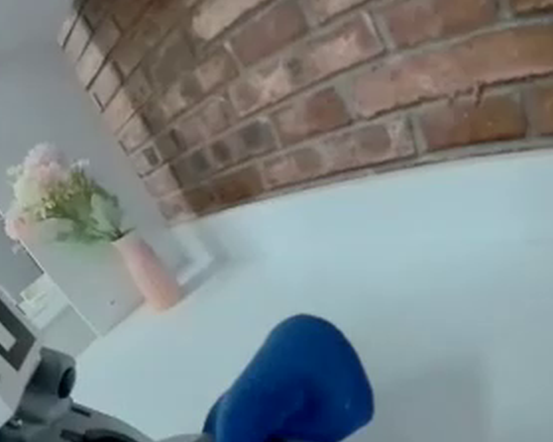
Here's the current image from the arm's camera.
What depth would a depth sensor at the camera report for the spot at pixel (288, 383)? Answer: ~10.2cm
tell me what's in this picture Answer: a tilted view of a mostly bare white surface by a brick wall, with a pink vase of flowers on the left and a rounded blue thing at the bottom.
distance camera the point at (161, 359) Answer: ~30.9cm
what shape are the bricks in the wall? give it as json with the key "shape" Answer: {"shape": "rectangular"}
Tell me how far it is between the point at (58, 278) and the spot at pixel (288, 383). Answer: ~44.9cm
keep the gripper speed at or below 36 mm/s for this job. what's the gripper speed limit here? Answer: the gripper speed limit is 36 mm/s.
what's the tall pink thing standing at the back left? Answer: a flower vase
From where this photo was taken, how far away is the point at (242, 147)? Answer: ~47.4cm
